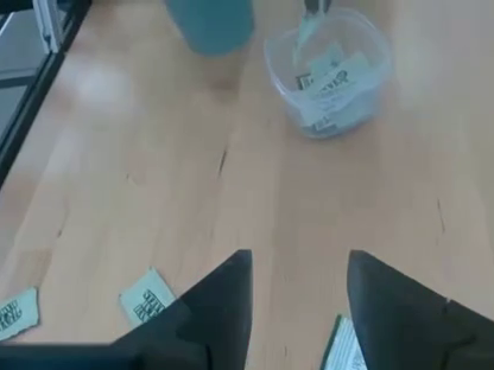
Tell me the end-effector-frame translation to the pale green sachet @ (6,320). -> 20.7 centimetres to the left; 12.8 centimetres down; 15.1 centimetres forward.
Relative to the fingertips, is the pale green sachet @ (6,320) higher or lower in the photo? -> Lower.
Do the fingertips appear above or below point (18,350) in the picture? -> Above.
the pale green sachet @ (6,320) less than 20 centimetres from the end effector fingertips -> No.
